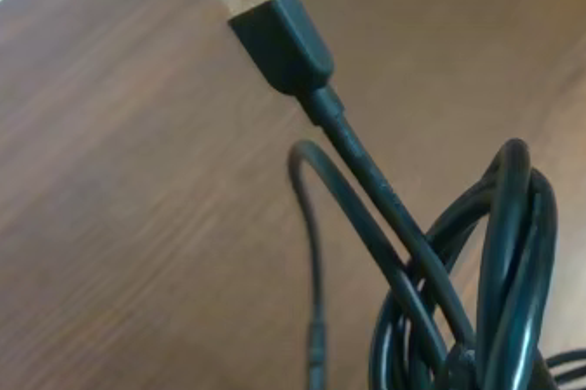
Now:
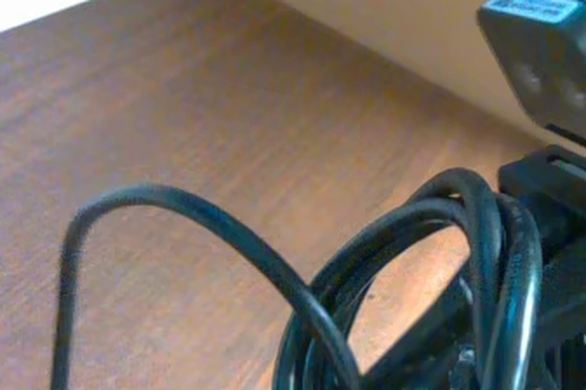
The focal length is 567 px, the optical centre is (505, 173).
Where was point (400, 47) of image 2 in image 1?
out of view
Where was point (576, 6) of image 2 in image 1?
moved
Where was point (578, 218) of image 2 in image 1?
moved
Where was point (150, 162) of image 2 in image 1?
out of view
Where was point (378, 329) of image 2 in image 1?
out of view
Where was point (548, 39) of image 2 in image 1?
moved
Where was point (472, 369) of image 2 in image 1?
on the gripper
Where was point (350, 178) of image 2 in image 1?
out of view
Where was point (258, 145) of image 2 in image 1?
out of view
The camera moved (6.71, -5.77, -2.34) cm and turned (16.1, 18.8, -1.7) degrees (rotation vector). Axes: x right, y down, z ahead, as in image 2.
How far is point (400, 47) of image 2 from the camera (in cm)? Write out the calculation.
In image 1: out of view, so can't triangulate
Estimated depth ~ 85.2 cm
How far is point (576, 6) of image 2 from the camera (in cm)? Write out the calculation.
In image 1: it moved, so can't triangulate
Estimated depth ~ 12.5 cm
